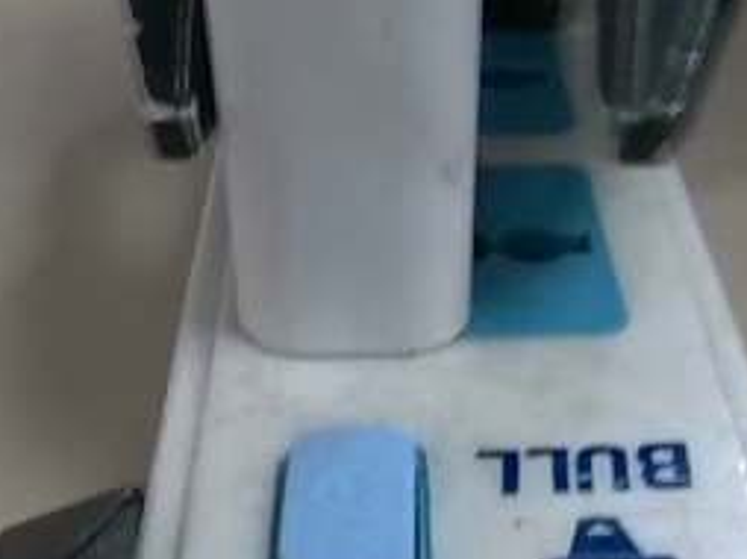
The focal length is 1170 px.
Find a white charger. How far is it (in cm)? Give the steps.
Location: (333, 63)
Edge pixels: (210, 45), (477, 45)
Span in the image = 477 - 210 = 267 px
Real span: about 2.1 cm
Depth = focal length * real span / span in the image = 1170 * 2.1 / 267 = 9.2 cm
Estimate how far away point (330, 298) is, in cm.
10.9
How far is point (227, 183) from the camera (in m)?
0.104
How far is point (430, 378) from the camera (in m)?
0.112
